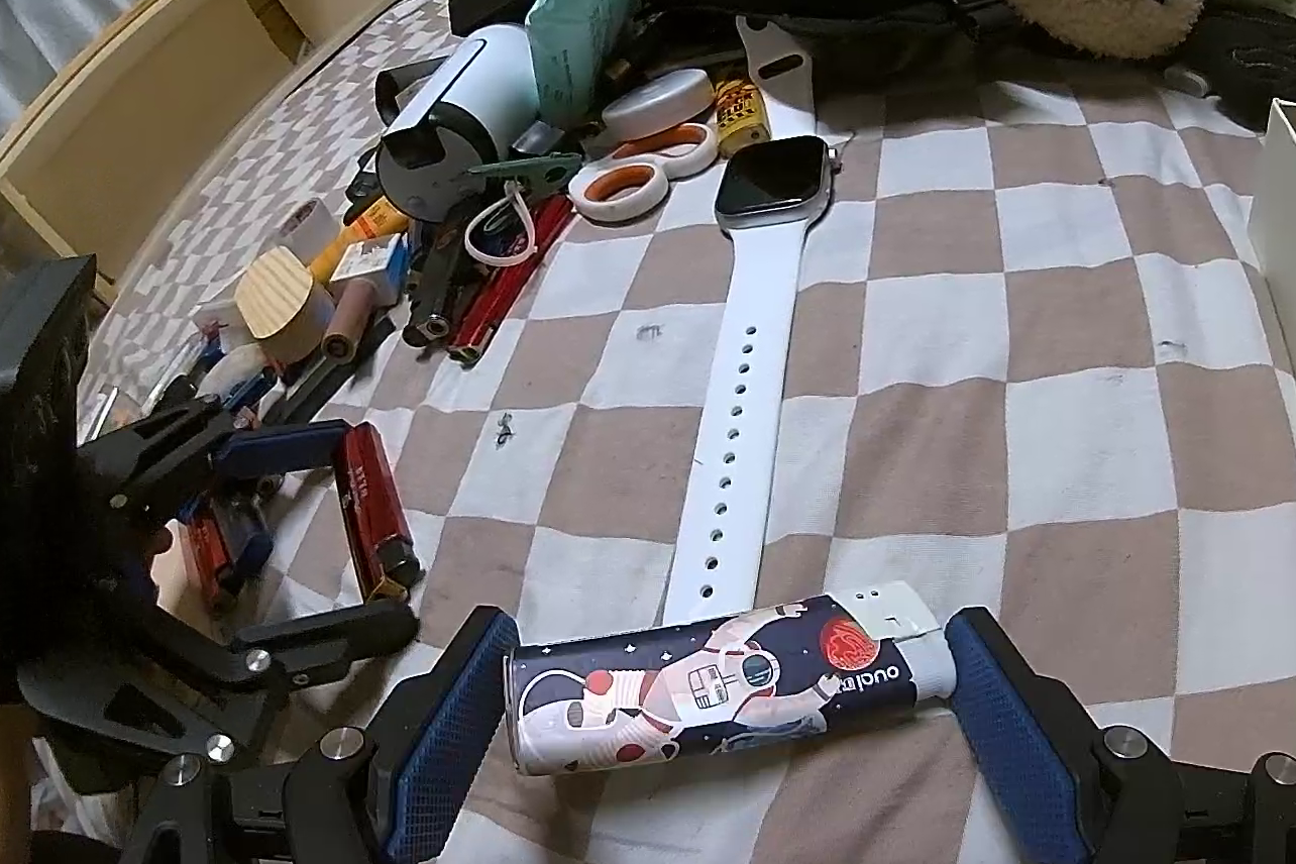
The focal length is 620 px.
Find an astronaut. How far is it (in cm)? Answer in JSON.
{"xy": [628, 718], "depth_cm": 9.7}
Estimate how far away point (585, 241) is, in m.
0.22
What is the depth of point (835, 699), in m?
0.10
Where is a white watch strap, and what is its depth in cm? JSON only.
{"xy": [713, 572], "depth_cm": 13.4}
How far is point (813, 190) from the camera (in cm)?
18.3
